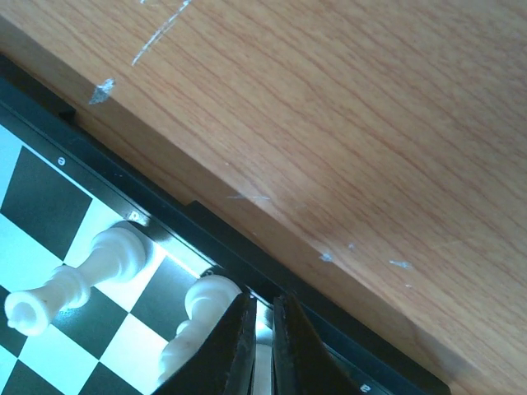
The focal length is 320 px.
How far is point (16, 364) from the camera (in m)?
0.144
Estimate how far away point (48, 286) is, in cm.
8.2
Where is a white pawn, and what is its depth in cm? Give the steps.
Location: (211, 295)
Edges: (160, 365), (224, 277)
Apparent span = sqrt((224 - 160)^2 + (365 - 277)^2) = 109 px
Physical span: about 3.2 cm
Depth = focal length * physical span / apparent span = 320 * 3.2 / 109 = 9.4 cm
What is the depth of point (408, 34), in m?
0.090
